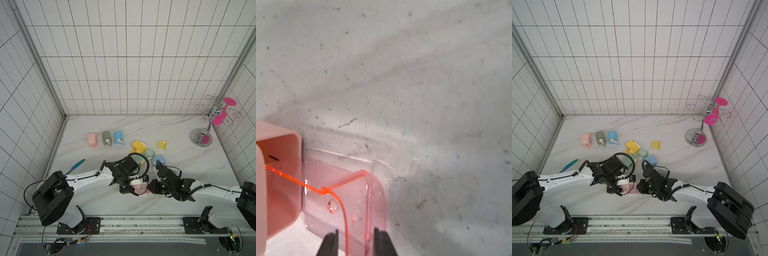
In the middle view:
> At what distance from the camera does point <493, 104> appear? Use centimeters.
8.6 cm
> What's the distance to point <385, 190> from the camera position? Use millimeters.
113 mm
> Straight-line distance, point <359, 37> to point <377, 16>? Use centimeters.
1.2 cm
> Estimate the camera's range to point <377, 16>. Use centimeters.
10.1 cm
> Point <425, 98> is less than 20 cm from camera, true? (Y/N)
Y
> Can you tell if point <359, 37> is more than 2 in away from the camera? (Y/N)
Y
